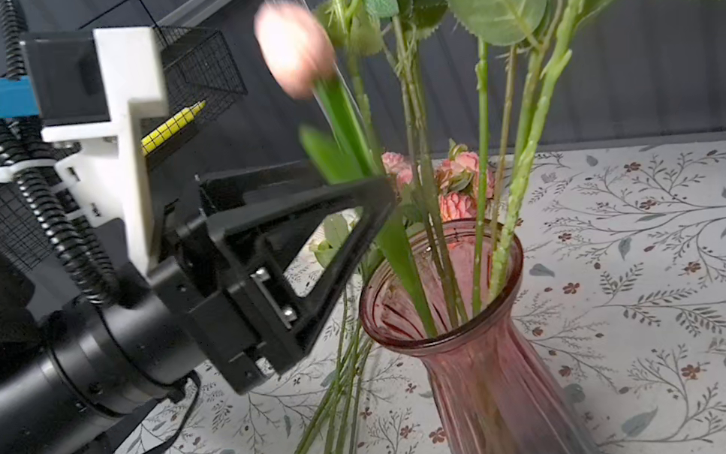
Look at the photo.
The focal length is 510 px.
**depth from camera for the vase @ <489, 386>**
28.9 centimetres

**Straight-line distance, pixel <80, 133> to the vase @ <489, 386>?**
23.6 centimetres

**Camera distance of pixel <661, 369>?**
40.9 centimetres

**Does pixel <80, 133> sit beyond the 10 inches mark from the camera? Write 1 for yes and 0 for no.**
0

